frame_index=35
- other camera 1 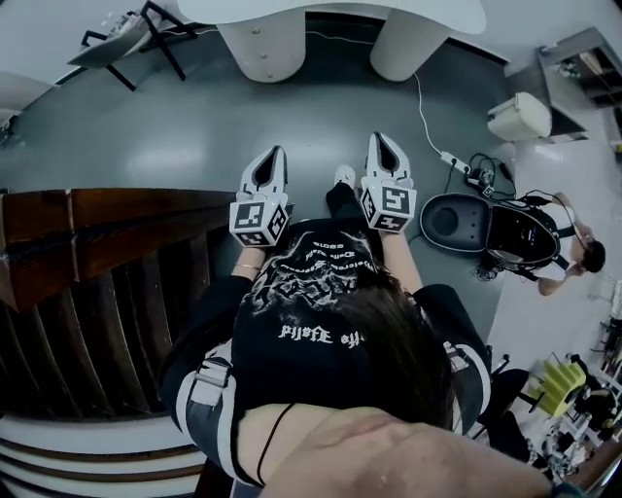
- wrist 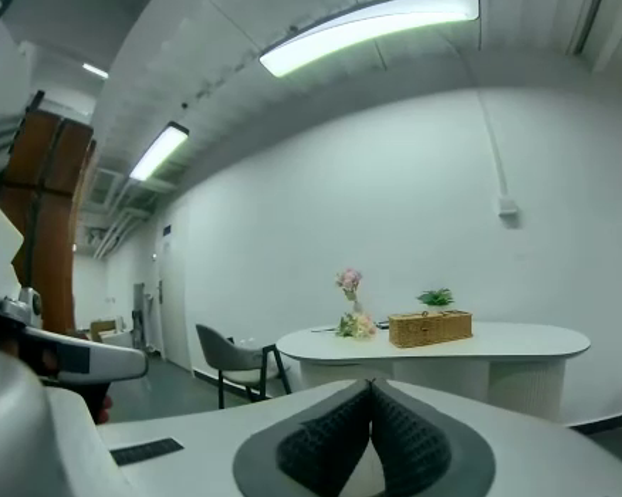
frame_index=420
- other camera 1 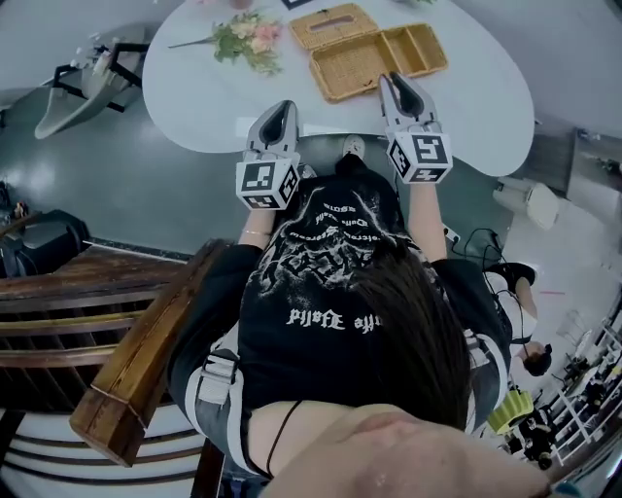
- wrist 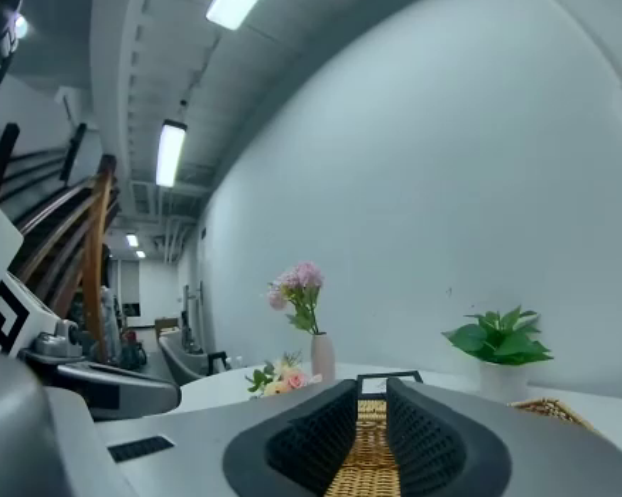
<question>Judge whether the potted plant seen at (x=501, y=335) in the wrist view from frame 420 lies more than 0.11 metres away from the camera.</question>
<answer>Yep</answer>
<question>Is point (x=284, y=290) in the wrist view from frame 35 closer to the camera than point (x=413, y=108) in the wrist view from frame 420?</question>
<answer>Nope</answer>
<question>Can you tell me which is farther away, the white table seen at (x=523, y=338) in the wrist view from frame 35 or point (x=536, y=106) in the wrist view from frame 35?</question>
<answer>Point (x=536, y=106) in the wrist view from frame 35</answer>
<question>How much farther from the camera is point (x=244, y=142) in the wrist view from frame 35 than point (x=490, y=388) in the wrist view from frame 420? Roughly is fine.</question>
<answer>2.0 metres</answer>
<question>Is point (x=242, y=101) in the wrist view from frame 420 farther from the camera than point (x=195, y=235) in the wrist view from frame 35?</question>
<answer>Nope</answer>
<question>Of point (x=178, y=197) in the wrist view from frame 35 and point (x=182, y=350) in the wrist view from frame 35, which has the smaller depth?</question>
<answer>Point (x=182, y=350) in the wrist view from frame 35</answer>
